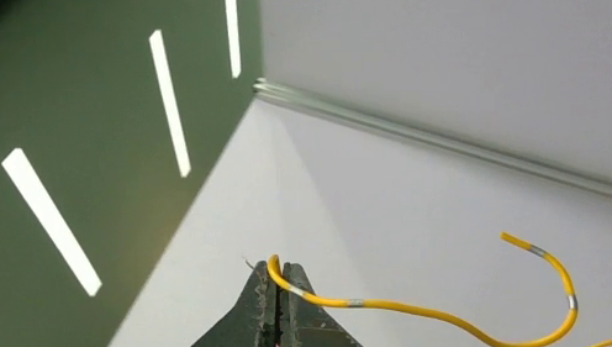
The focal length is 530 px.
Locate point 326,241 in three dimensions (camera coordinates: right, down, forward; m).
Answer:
(0.034, 0.117, 0.914)

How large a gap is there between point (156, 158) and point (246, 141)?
0.220 m

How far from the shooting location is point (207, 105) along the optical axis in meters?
1.231

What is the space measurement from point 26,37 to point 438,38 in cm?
105.4

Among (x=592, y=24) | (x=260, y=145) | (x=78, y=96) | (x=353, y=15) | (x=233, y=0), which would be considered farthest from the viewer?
(x=233, y=0)

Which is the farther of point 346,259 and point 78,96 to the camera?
point 78,96

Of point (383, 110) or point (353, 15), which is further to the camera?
point (383, 110)

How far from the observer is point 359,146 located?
3.437 ft

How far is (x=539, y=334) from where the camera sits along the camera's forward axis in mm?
829

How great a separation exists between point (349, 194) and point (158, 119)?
1.624 feet

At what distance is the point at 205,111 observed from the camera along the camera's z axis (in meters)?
1.219

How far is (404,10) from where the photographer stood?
2.911ft

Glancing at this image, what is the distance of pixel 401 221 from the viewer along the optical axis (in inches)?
37.19

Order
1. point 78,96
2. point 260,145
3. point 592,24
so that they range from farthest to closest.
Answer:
point 78,96 > point 260,145 > point 592,24

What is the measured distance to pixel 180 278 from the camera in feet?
2.817

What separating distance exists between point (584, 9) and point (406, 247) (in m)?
0.442

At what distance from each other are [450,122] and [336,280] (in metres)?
0.383

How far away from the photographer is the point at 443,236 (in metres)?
0.931

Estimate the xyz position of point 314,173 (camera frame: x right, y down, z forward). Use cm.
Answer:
(1.3, 0.1, 100.1)

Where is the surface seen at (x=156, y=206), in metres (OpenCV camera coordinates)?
(-0.298, 0.066, 1.044)

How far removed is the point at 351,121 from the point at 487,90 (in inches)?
10.25

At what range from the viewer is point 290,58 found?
104.8 centimetres

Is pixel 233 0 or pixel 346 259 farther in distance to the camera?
pixel 233 0
